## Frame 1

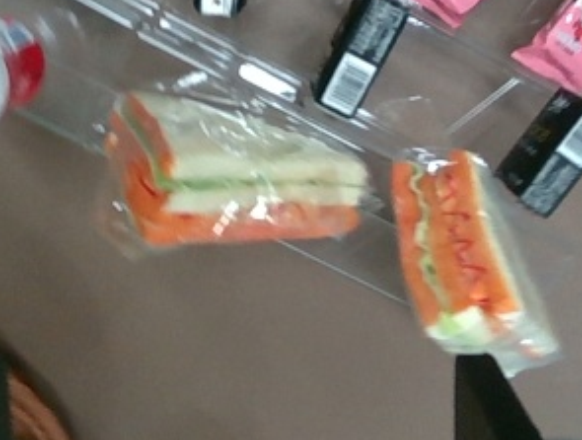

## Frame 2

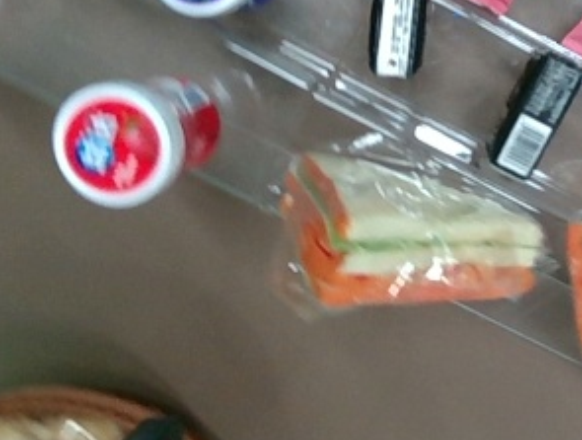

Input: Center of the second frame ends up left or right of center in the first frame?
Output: left
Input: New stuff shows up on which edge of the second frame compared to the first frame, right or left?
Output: left
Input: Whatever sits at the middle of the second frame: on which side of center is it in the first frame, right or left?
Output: left
